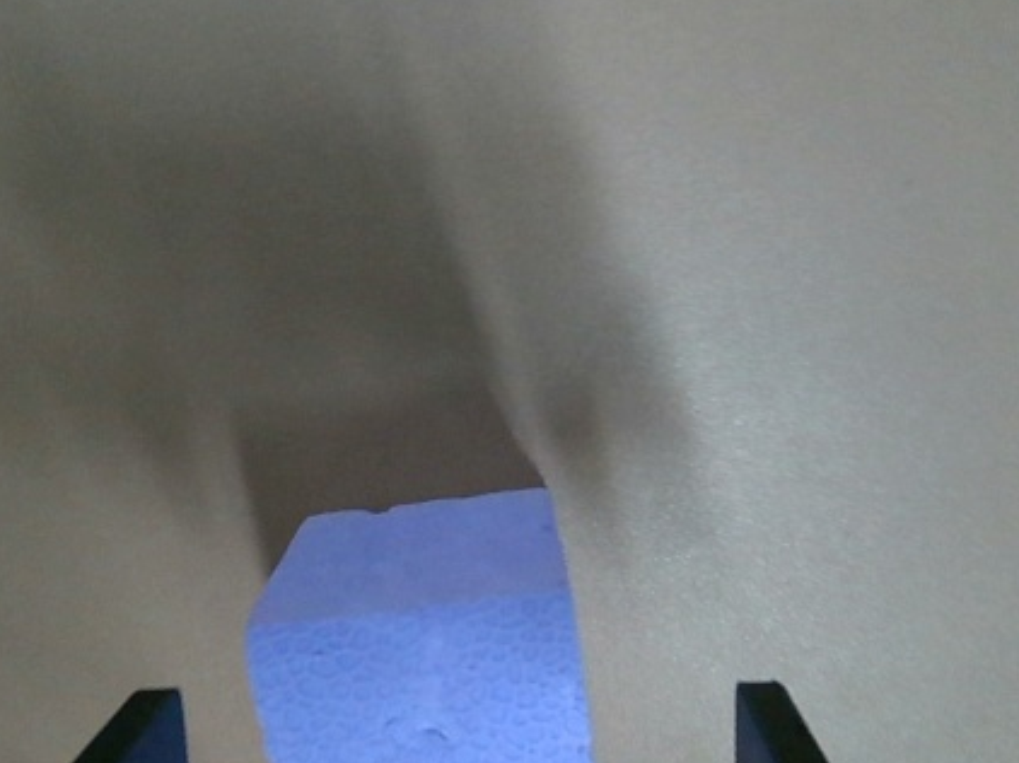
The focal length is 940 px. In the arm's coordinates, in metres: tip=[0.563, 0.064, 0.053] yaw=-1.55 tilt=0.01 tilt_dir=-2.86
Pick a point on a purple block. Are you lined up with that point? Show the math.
Purple block: at (414, 631)
Spot straight below the gripper: (463, 696)
Gap right in the picture: about -0.009 m
Gap up in the picture: about 0.014 m
Picture right, in the arm's axes = (cos(yaw), sin(yaw)) = (cos(-1.55), sin(-1.55)) = (0.021, -1.000)
Picture up, in the arm's axes = (-sin(yaw), cos(yaw)) = (1.000, 0.021)
Move = gap right * picture right + gap up * picture up = -0.009 * (0.021, -1.000) + 0.014 * (1.000, 0.021) = (0.014, 0.009) m
Goal = tip + move = (0.563, 0.064) + (0.014, 0.009) = (0.577, 0.073) m
Distance to move = sqrt(0.014^2 + 0.009^2) = 0.017 m
Lined up (within 0.02 m)? 0.017 < 0.02, so yes
